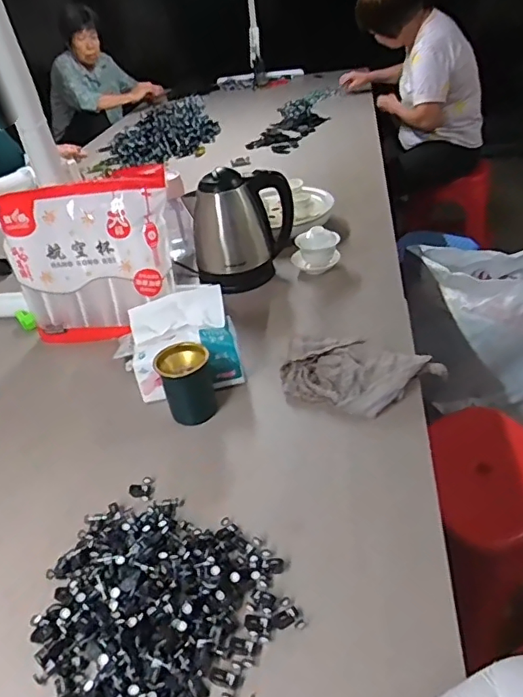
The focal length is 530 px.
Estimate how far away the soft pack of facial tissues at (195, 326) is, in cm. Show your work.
Edge pixels: (132, 358), (236, 337)
Physical span ≈ 16.6 cm
Span in pixels = √((236 - 132)² + (358 - 337)²) = 106 px
Depth = focal length × physical span / span in pixels = 530 × 16.6 / 106 = 83.0 cm
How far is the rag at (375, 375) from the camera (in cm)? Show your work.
Edge pixels: (300, 345), (438, 376)
Physical span ≈ 20.9 cm
Span in pixels = √((438 - 300)² + (376 - 345)²) = 141 px
Depth = focal length × physical span / span in pixels = 530 × 20.9 / 141 = 78.6 cm
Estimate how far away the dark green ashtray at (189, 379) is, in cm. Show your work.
Edge pixels: (179, 343), (193, 426)
Physical span ≈ 12.2 cm
Span in pixels = √((193 - 179)² + (426 - 343)²) = 84 px
Depth = focal length × physical span / span in pixels = 530 × 12.2 / 84 = 77.0 cm
